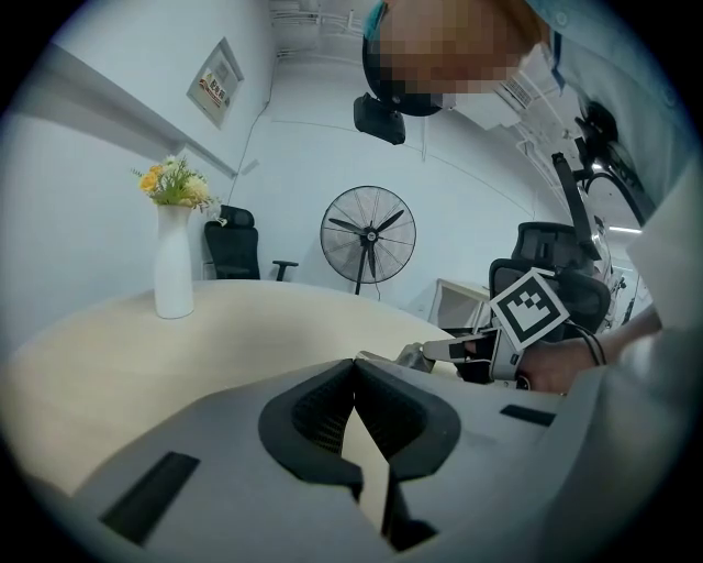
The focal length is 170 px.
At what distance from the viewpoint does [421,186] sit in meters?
1.635

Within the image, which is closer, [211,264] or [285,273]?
[211,264]

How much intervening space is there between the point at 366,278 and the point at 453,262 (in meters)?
1.263

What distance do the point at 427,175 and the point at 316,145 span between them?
1257 millimetres

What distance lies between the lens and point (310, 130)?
132.1cm

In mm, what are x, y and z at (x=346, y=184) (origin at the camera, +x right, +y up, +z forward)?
(-36, 947, 1518)

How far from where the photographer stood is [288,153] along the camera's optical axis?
1348 mm

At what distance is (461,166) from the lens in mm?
1639

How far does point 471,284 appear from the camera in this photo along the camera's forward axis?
185.5 centimetres

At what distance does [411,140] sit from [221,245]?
2.192 meters

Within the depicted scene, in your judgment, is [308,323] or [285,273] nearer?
[308,323]

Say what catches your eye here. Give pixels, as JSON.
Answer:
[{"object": "clip", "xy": [410, 353]}]

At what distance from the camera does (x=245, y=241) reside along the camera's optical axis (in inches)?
51.83

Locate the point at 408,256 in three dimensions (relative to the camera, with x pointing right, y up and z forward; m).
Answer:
(0.506, 0.193, 1.390)

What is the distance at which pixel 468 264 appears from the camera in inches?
76.78

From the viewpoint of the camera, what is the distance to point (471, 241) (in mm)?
1886

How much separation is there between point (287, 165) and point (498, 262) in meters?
1.832

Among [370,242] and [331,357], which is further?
[370,242]
